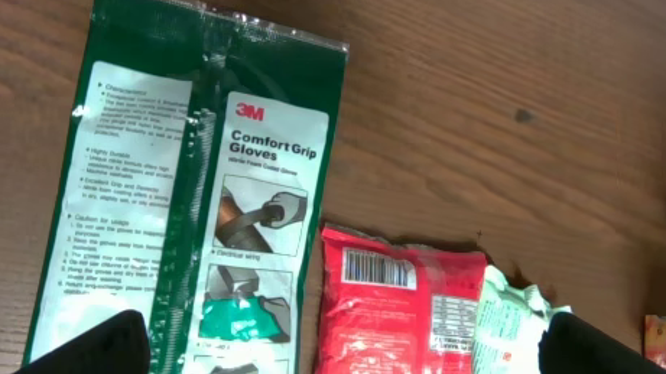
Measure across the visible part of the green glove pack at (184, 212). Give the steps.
Real size: about 13.2 cm
Opposite edges: (59, 189), (313, 237)
Size in pixels = sqrt((313 - 59)^2 + (237 - 189)^2) = 258 px
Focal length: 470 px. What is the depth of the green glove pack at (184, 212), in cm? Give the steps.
Distance from the camera = focal length * real size / size in pixels = 470 * 13.2 / 258 = 24.0 cm
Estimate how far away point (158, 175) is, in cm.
24.1
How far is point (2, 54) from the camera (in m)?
0.232
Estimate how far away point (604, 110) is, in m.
0.385
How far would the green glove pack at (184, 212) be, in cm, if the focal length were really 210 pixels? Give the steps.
Distance from the camera = focal length * real size / size in pixels = 210 * 13.2 / 258 = 10.7 cm
